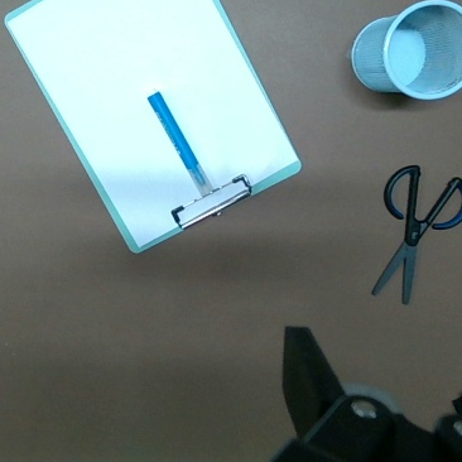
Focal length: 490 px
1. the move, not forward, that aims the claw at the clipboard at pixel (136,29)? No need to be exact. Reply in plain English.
Pointing the fingers straight at the clipboard calls for a shift of 0.03 meters left and 0.16 meters up.
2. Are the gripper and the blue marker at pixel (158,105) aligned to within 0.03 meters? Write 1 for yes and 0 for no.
0
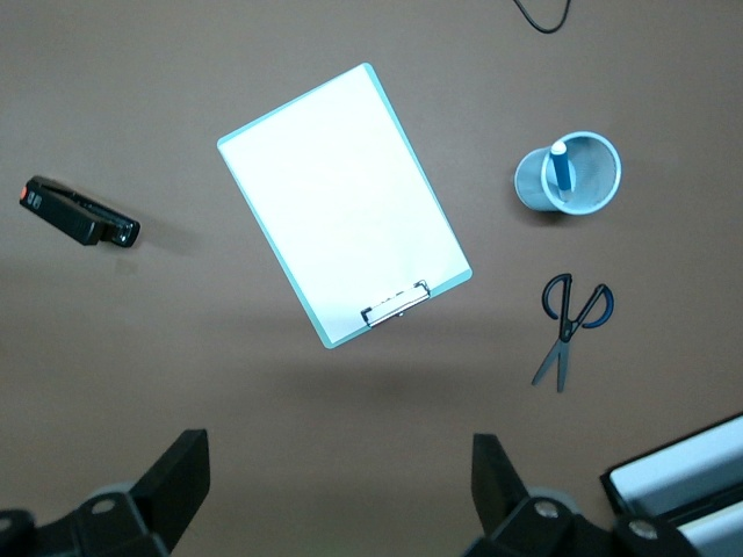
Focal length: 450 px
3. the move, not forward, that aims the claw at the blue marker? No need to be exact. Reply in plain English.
Pointing the fingers straight at the blue marker calls for a shift of 0.21 meters right and 0.16 meters up.
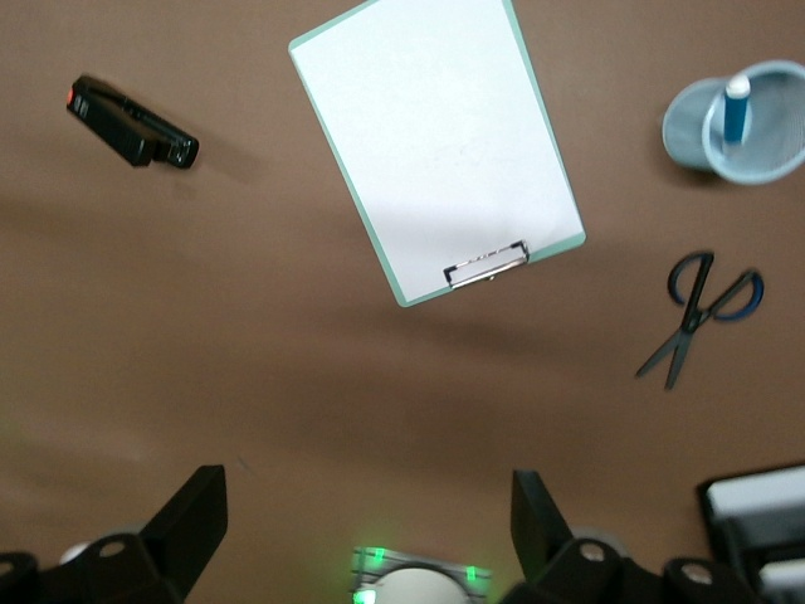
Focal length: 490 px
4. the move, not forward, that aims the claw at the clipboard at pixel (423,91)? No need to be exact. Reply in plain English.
Pointing the fingers straight at the clipboard at pixel (423,91) calls for a shift of 0.03 meters right and 0.24 meters up.
